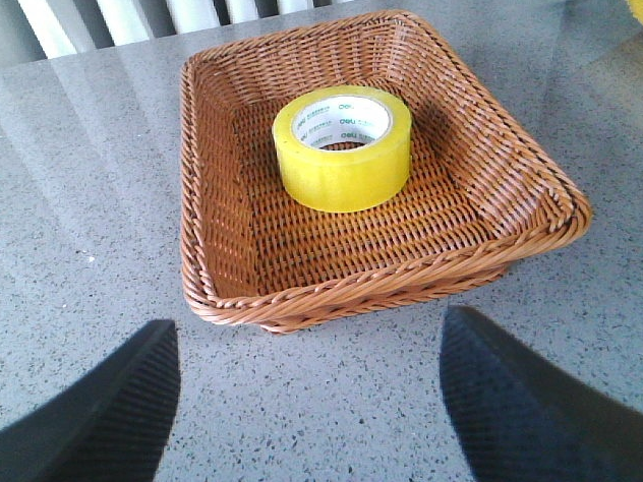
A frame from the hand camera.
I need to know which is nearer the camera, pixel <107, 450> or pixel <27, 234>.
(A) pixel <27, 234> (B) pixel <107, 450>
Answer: (B)
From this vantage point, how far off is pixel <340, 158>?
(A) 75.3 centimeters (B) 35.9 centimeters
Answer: (B)
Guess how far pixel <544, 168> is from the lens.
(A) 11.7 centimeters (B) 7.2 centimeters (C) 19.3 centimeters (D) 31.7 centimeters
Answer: (D)
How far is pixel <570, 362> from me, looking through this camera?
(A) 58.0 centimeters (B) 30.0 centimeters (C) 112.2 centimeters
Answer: (B)
